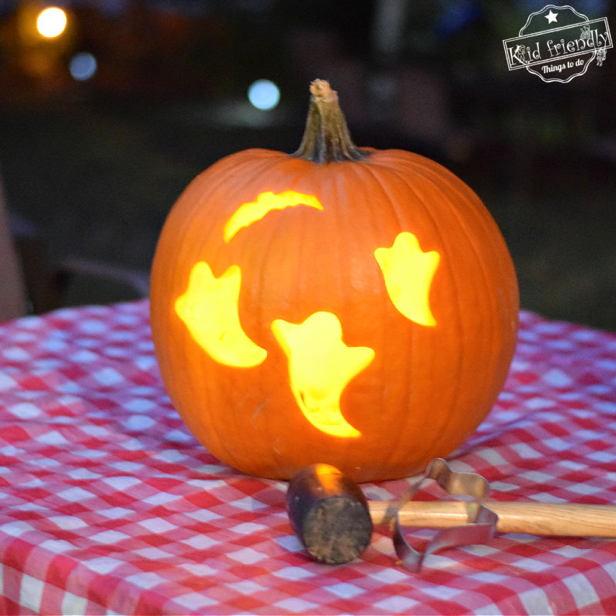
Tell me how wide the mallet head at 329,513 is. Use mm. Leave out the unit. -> 55
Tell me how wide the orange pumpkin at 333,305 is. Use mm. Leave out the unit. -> 301
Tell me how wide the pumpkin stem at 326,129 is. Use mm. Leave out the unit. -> 37
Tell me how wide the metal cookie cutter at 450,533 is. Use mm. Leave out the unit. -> 87
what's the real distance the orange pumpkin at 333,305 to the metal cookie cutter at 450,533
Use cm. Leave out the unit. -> 21.2
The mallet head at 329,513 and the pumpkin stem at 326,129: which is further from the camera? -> pumpkin stem
